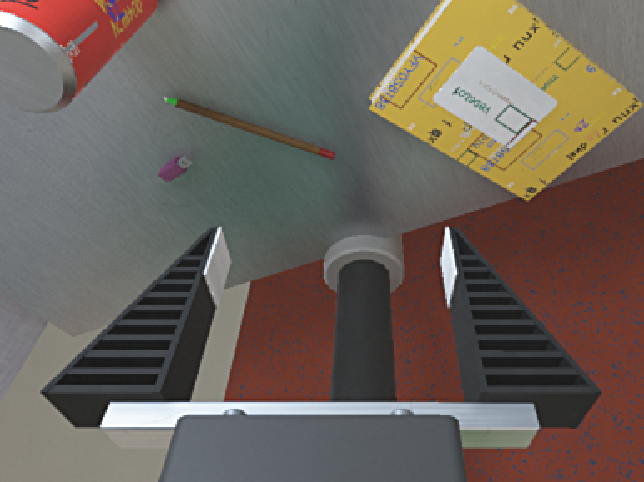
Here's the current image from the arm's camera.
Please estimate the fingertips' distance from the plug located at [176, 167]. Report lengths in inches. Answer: about 12.6 in
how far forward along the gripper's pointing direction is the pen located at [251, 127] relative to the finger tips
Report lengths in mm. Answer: about 238 mm
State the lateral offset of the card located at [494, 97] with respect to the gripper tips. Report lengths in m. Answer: right by 0.110 m
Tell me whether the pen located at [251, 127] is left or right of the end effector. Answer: left
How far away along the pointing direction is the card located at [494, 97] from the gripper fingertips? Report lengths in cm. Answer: about 22.7 cm
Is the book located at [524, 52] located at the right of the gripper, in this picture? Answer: yes
